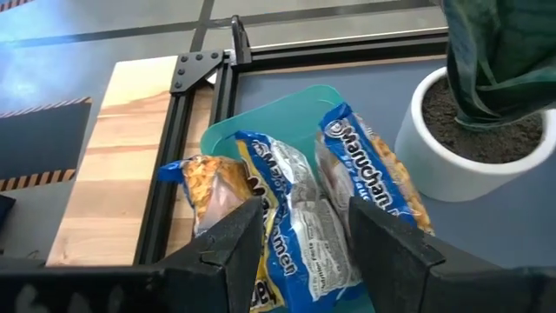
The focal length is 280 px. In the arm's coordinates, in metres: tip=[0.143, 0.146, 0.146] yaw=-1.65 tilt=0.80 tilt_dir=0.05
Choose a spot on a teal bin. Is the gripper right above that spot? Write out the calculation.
Teal bin: at (260, 117)
Spot straight below the gripper: (311, 234)
Error right in the picture ≈ -0.042 m
Error up in the picture ≈ 0.111 m
Picture right, in the arm's axes = (cos(yaw), sin(yaw)) = (cos(-1.65), sin(-1.65)) = (-0.079, -0.997)
Picture up, in the arm's axes = (-sin(yaw), cos(yaw)) = (0.997, -0.079)
Move = error right × picture right + error up × picture up = -0.042 × (-0.079, -0.997) + 0.111 × (0.997, -0.079) = (0.114, 0.033) m
New position = tip + move = (0.143, 0.146) + (0.114, 0.033) = (0.257, 0.179) m
Length of the move = √(0.114² + 0.033²) = 0.119 m
Lined up (within 0.02 m)? 0.119 ≥ 0.02, so no
